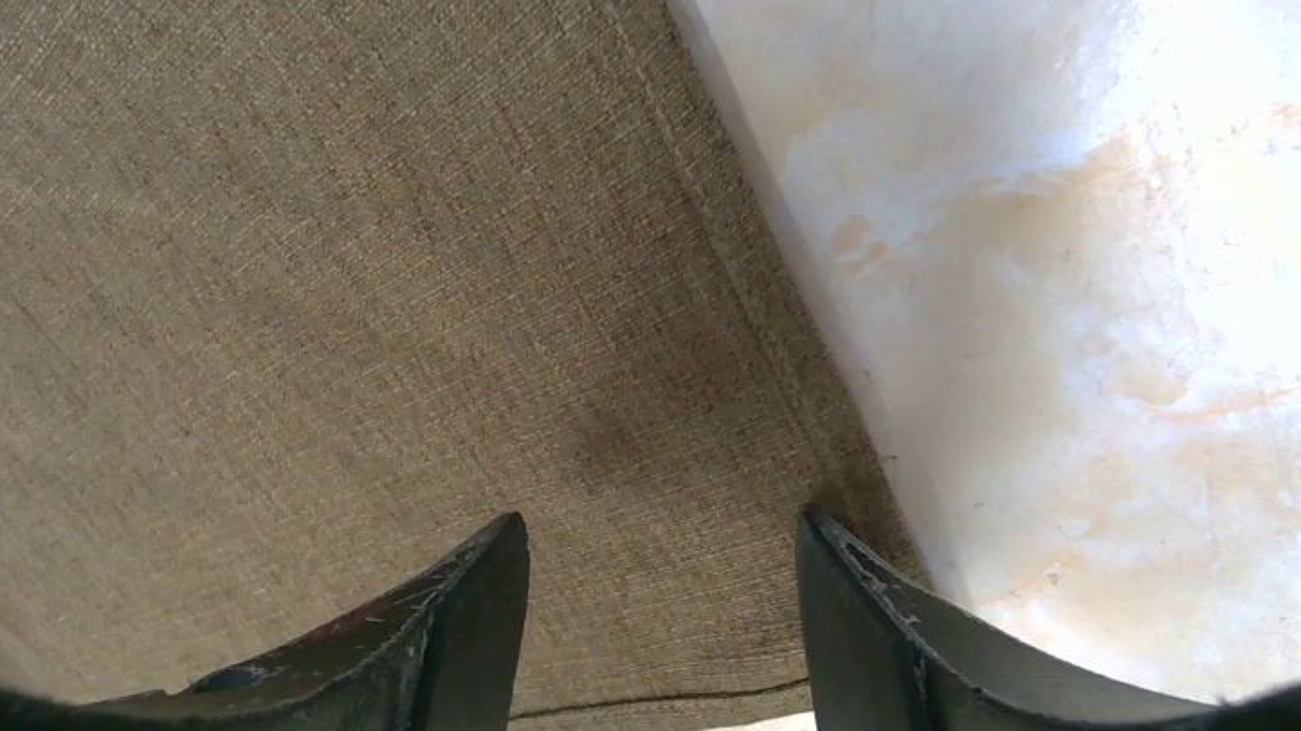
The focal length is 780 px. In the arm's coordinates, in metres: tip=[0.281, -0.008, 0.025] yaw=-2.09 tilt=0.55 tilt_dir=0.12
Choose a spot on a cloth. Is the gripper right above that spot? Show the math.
Cloth: pixel (355, 288)
Going straight down, the gripper lands at: (682, 501)
Error right in the picture ~ -0.072 m
Error up in the picture ~ 0.039 m
Picture right, in the arm's axes = (cos(yaw), sin(yaw)) = (cos(-2.09), sin(-2.09)) = (-0.496, -0.868)
Picture up, in the arm's axes = (-sin(yaw), cos(yaw)) = (0.868, -0.496)
Move = error right * picture right + error up * picture up = -0.072 * (-0.496, -0.868) + 0.039 * (0.868, -0.496) = (0.070, 0.043) m
Target = tip + move = (0.281, -0.008) + (0.070, 0.043) = (0.351, 0.035) m
Length of the move = sqrt(0.070**2 + 0.043**2) = 0.082 m
Lined up (within 0.02 m)? 0.082 >= 0.02, so no
